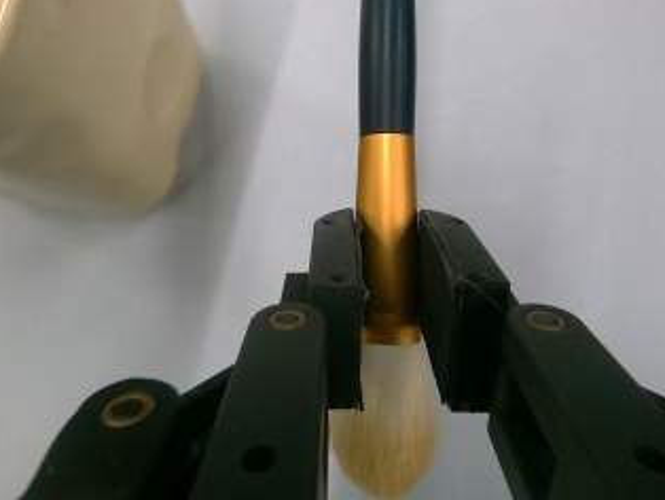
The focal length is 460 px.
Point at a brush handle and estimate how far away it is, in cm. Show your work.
Position in the image: (399, 83)
Edge pixels: (361, 63), (414, 63)
Size in pixels = 414 - 361 = 53 px
Actual size ≈ 1.0 cm
Depth = focal length · actual size / size in pixels = 460 · 1.0 / 53 = 8.7 cm
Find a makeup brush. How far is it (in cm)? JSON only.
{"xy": [382, 435], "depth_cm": 9.4}
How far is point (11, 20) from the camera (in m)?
0.081
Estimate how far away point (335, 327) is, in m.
0.074
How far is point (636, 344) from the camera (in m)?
0.196
